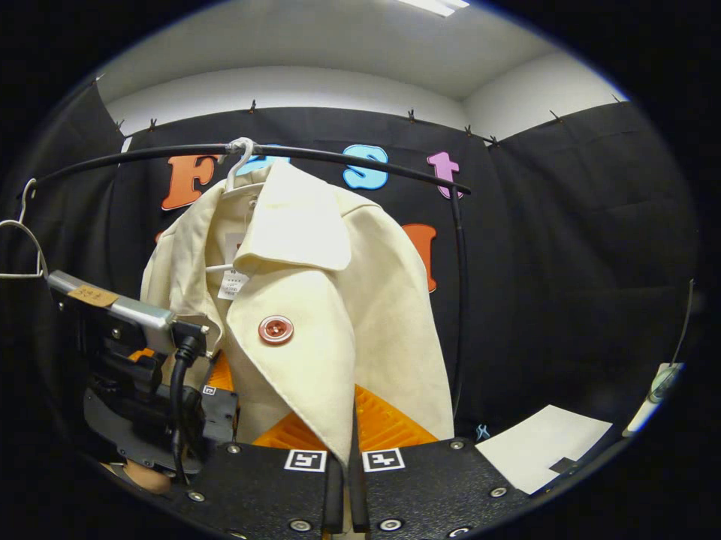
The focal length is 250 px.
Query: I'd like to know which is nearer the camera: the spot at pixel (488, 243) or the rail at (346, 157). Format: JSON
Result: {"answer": "rail at (346, 157)"}
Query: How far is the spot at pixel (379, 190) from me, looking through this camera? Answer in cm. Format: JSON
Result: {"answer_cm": 92.7}
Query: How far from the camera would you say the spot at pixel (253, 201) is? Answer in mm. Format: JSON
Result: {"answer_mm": 275}
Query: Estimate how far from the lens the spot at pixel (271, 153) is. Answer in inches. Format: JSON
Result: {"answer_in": 11.1}
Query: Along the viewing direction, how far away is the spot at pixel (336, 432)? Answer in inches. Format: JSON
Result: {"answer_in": 3.2}
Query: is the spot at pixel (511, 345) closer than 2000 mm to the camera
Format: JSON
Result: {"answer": true}
